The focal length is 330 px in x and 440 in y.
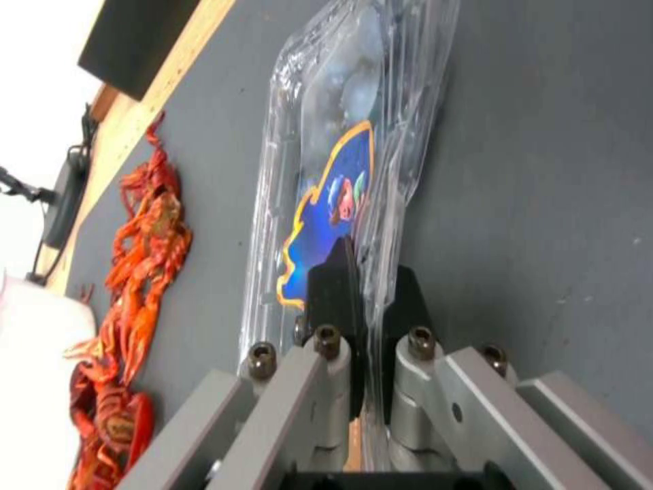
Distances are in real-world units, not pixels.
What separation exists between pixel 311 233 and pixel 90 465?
235 mm

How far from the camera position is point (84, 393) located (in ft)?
0.953

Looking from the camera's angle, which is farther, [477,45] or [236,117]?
[236,117]

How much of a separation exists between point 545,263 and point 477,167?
37mm

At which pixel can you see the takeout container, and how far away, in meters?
(340, 171), 0.139 meters

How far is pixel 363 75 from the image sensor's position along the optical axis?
13.7cm

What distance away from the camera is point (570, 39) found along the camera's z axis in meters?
0.116

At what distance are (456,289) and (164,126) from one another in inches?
14.49

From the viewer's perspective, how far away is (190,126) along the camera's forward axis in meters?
0.329

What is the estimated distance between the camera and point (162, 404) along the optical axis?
0.799 feet

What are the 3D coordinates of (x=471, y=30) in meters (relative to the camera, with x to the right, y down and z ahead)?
(0.062, -0.071, 0.143)

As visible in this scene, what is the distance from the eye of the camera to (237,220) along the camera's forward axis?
23.2 centimetres

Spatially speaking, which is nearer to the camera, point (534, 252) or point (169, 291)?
point (534, 252)

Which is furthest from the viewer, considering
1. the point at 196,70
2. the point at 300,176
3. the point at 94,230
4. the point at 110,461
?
the point at 94,230

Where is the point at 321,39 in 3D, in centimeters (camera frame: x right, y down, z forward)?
(-0.3, -7.5, 15.8)

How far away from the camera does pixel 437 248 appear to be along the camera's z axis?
132 millimetres

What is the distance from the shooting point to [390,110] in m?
0.128
